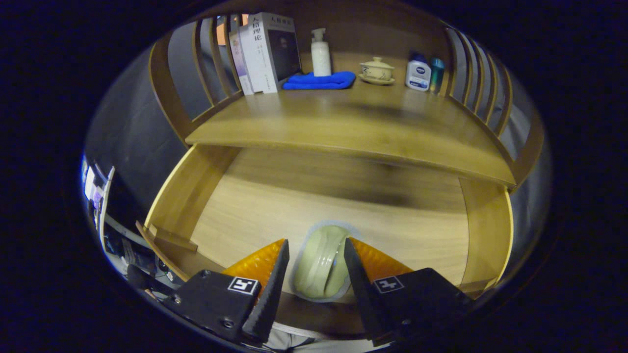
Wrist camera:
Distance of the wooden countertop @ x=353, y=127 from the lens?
Around 0.16m.
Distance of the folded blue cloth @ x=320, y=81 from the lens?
Around 0.25m.
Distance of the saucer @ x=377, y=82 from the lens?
Around 0.27m.
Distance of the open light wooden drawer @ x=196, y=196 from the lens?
Around 0.23m.
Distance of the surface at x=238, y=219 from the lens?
Around 0.23m.
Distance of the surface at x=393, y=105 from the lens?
Around 0.20m.
